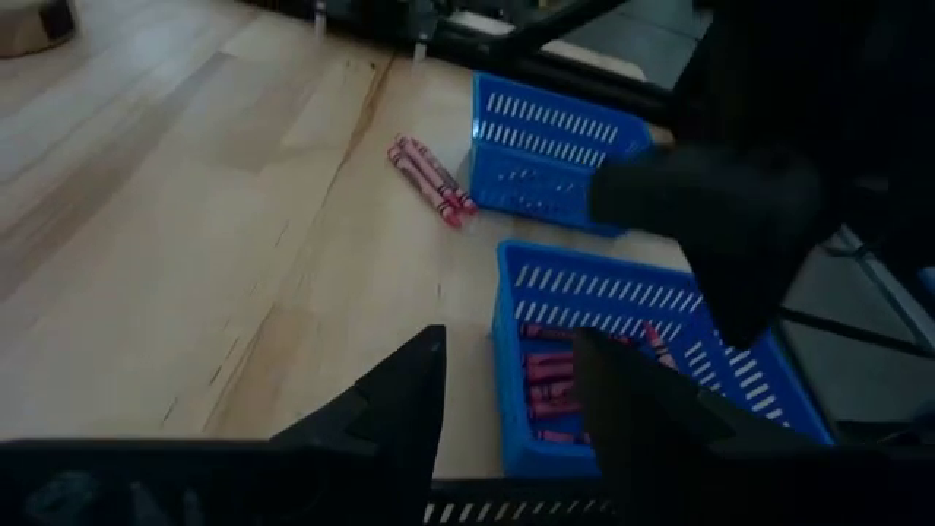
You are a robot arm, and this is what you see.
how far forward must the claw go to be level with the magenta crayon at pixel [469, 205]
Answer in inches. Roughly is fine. 10 inches
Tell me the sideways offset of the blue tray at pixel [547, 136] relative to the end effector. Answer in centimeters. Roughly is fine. 6 centimeters to the right
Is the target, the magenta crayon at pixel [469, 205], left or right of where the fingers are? left
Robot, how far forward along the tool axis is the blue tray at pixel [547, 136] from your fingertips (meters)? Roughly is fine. 0.34 meters
